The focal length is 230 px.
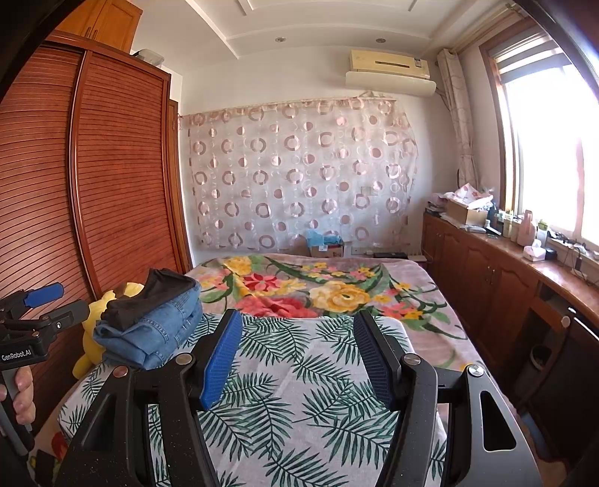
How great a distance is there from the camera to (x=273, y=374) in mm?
367

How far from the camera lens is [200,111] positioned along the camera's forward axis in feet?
6.230

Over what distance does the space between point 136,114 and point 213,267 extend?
102.9 cm

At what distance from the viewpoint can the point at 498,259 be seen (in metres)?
1.007

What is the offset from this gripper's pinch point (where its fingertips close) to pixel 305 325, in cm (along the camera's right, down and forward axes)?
(1.7, 11.1, 37.0)

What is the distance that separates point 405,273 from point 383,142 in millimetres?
1280

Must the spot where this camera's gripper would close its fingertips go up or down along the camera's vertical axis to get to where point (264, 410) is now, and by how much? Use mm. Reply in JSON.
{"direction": "down", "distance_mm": 189}

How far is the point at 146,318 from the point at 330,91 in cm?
224.8

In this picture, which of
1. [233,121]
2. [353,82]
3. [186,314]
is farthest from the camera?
[233,121]

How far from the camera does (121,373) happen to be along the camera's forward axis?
0.061 m

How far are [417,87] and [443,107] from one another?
1.271 ft

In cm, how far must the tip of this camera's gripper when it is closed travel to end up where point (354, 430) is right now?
24.5

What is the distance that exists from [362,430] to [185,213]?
97.21 inches

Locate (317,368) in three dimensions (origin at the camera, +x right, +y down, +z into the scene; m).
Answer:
(0.035, 0.191, 0.374)

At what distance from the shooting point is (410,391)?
6.1 cm

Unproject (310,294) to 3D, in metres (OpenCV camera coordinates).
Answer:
(0.068, 0.180, 1.163)

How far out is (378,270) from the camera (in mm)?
1379

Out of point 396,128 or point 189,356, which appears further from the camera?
point 396,128

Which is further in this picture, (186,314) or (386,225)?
(386,225)

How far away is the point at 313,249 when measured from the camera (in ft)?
6.664

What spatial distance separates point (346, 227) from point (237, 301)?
1368 mm

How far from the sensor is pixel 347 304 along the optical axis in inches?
41.36

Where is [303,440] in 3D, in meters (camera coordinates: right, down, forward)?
(0.008, 0.241, 0.243)

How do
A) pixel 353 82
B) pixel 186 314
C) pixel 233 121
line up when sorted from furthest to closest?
pixel 233 121
pixel 353 82
pixel 186 314

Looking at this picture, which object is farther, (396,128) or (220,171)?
(220,171)

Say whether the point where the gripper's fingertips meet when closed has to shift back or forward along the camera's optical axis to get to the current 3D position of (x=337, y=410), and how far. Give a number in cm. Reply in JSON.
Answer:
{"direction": "forward", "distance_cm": 16.0}

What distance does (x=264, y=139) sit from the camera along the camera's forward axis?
195.3 centimetres
